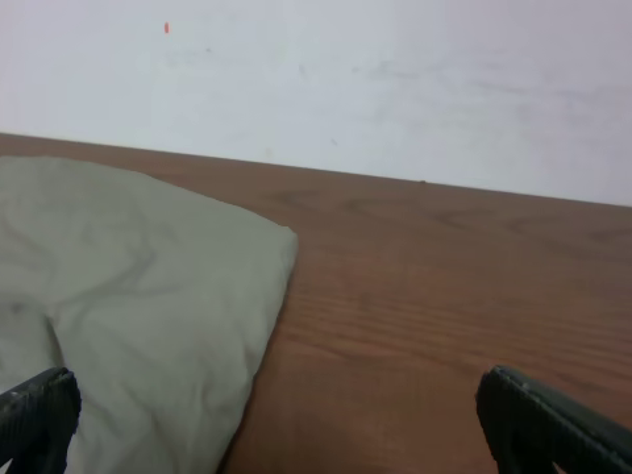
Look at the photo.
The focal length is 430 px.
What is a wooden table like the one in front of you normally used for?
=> Putting things on or working at
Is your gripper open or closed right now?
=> Open
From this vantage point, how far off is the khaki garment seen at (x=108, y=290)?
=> 27.5 centimetres.
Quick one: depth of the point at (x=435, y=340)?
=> 35.7 centimetres.
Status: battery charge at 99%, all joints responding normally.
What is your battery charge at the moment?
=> 99%
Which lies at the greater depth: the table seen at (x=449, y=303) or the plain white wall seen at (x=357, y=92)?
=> The plain white wall.
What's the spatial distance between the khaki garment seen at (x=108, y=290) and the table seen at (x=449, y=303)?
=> 28.9 centimetres.
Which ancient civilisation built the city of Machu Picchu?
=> Machu Picchu was built by the Inca.
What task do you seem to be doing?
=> I seem to be handling or folding a piece of grey-green fabric on a wooden surface.
